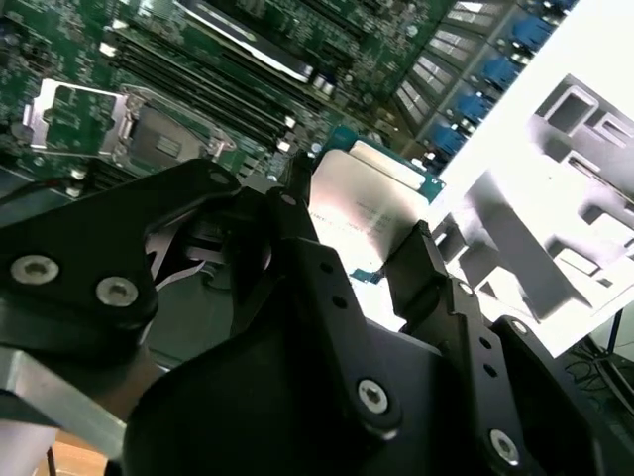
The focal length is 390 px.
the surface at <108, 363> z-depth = 6.4 cm
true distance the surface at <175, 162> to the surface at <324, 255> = 28.9 cm
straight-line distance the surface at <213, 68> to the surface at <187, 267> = 24.4 cm
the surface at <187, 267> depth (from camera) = 10.7 cm
